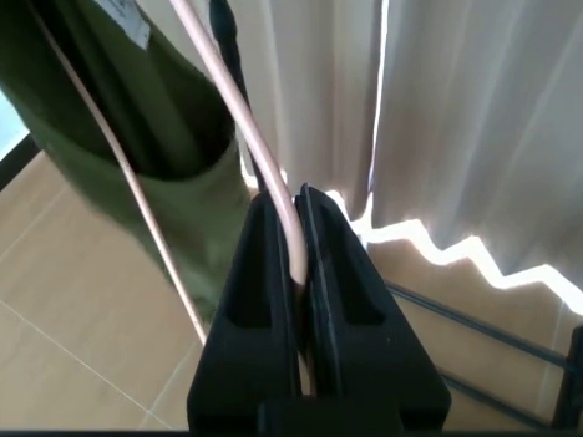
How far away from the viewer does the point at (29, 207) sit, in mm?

The point at (29, 207) sits about 1352 mm away.

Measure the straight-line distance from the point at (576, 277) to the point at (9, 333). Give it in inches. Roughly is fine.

About 61 in apart.

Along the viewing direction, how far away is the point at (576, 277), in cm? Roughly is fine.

The depth is 103 cm.

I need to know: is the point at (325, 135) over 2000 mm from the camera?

No

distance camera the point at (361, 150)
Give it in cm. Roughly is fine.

Approximately 99 cm.

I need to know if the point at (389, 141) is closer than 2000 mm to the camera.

Yes

